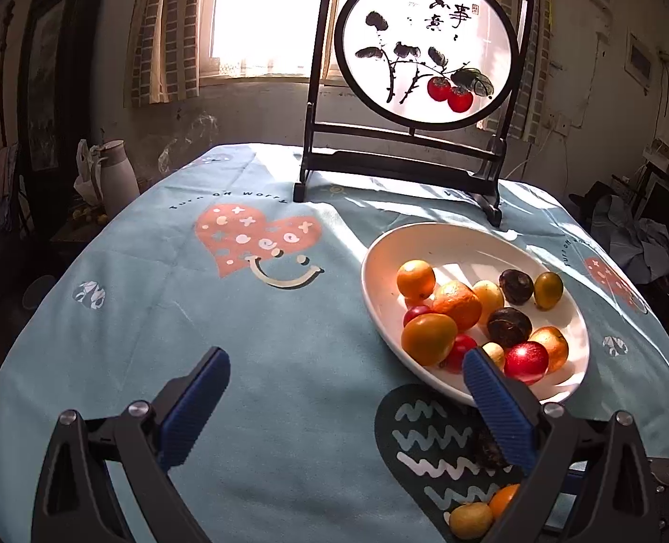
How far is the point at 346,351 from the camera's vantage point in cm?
23.2

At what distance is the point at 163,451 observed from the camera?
0.06 m

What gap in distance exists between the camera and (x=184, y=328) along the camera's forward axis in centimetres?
22.3

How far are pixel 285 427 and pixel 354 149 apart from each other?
3.444 ft

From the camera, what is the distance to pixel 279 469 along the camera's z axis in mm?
153

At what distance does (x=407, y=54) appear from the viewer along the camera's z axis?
361mm

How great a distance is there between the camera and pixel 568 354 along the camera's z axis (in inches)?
8.55

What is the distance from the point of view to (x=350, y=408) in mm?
194

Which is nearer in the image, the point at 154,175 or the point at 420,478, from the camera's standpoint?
the point at 420,478

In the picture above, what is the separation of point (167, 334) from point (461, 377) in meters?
0.25

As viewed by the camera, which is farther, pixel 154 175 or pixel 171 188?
pixel 154 175

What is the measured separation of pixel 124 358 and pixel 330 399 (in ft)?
0.57

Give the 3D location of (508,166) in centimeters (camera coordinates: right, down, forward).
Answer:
(71.4, -43.4, 98.6)

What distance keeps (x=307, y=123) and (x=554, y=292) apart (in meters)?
0.42

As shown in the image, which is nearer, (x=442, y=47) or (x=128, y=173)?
(x=442, y=47)

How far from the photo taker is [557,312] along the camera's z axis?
26.7 centimetres

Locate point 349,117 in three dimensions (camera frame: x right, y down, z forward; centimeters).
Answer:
(5.2, -57.9, 98.7)

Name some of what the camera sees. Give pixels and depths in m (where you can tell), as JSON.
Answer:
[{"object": "white plate", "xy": [377, 292]}, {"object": "pale jug", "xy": [116, 174], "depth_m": 0.673}, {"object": "yellow fruit", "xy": [471, 519]}, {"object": "orange fruit", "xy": [504, 500]}, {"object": "round painted screen", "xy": [426, 47], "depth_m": 0.345}]
